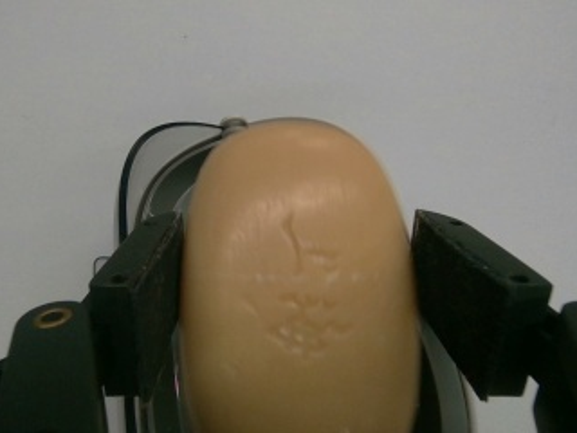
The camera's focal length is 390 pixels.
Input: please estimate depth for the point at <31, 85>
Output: 7.6 in.
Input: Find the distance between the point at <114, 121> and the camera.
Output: 7.4 in.
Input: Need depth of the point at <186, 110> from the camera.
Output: 7.7 in.
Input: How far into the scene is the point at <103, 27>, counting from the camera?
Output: 8.6 in.
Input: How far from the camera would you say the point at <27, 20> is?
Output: 8.5 in.
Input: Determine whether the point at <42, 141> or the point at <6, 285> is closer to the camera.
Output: The point at <6, 285>.
